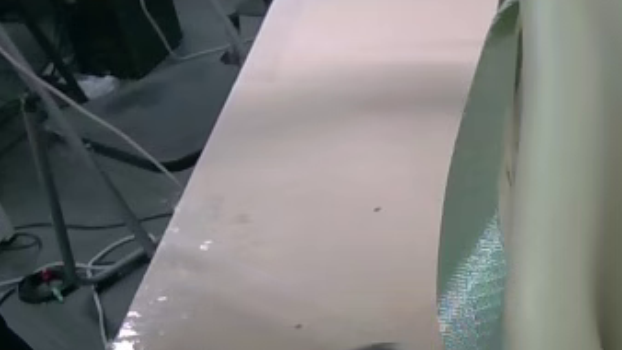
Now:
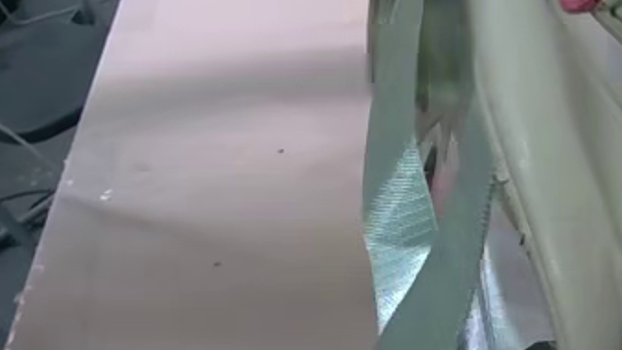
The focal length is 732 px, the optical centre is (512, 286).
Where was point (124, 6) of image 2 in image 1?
[251, 57]
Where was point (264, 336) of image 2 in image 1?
out of view
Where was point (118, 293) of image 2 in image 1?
[201, 349]
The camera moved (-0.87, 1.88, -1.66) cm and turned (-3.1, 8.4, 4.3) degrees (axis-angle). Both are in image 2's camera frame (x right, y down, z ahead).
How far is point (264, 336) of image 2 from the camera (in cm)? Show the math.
Match in image 1: out of view, so can't triangulate
Depth ≈ 28.1 cm
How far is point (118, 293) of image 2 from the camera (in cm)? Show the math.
Match in image 1: (201, 349)
Lens distortion: small
Without the rotation = (201, 349) rotated by (3.1, -8.4, -4.3) degrees = (71, 342)
Disparity in y = 342 − 293 = 49 px
Pixels from centre = 342 − 286 = 56 px
Depth = (focal length × move down − pixels from centre × move ahead) / disparity = (732 × 1.88 − 56 × (-1.66)) / 49 = (1376.16 − (-92.96)) / 49 = 1469.12 / 49 = 30.0 cm
